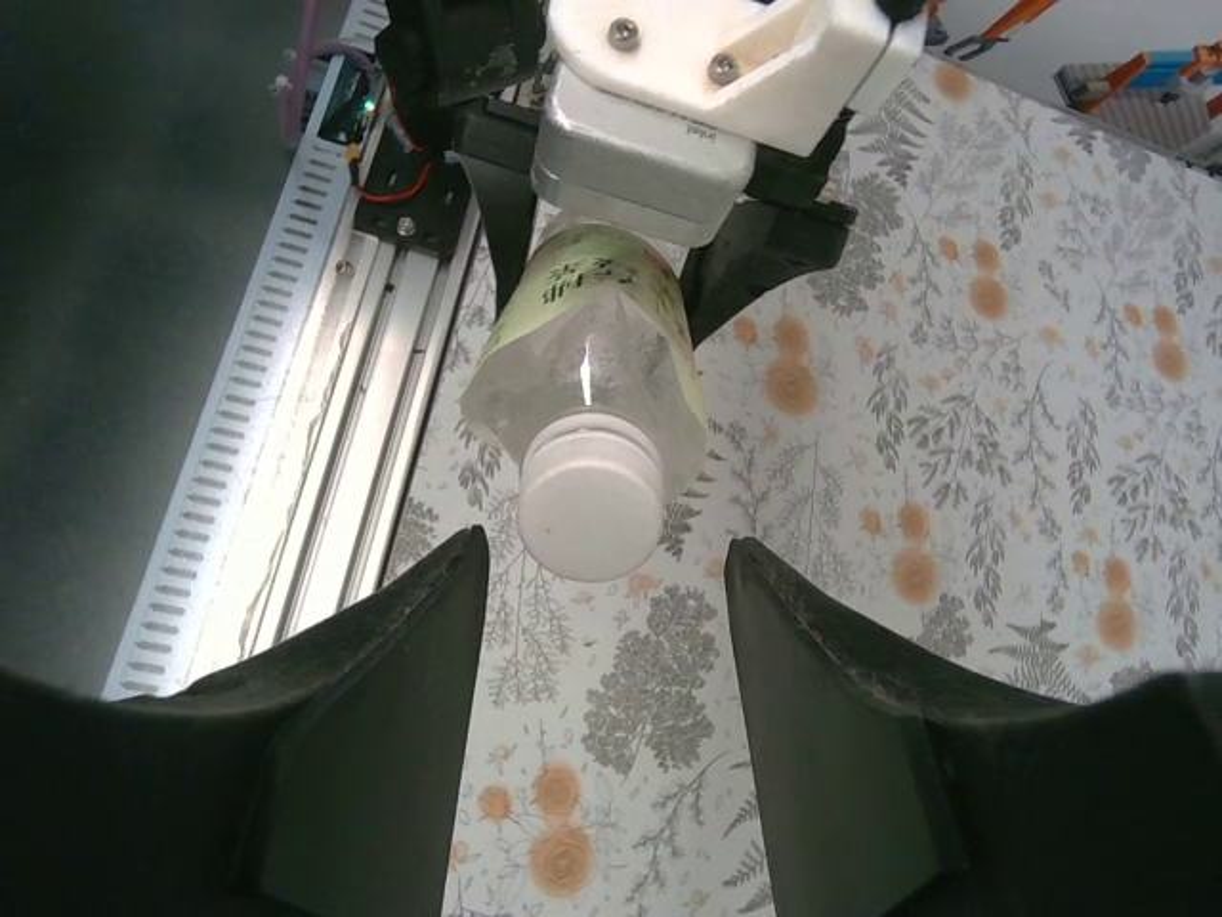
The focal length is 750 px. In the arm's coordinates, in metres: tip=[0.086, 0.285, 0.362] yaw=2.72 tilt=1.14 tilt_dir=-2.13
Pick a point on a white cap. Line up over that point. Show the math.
White cap: pixel (592, 501)
Spot straight below the gripper: (603, 553)
Error right in the image ≈ -0.004 m
Error up in the image ≈ 0.009 m
Image right, in the arm's axes = (cos(yaw), sin(yaw)) = (cos(2.72), sin(2.72)) = (-0.912, 0.409)
Image up, in the arm's axes = (-sin(yaw), cos(yaw)) = (-0.409, -0.912)
Move = error right × image right + error up × image up = -0.004 × (-0.912, 0.409) + 0.009 × (-0.409, -0.912) = (0.000, -0.010) m
Goal = tip + move = (0.086, 0.285) + (0.000, -0.010) = (0.086, 0.275) m
Length of the move = √(0.000² + (-0.010)²) = 0.010 m
Lined up already (within 0.02 m)? 0.010 < 0.02, so yes
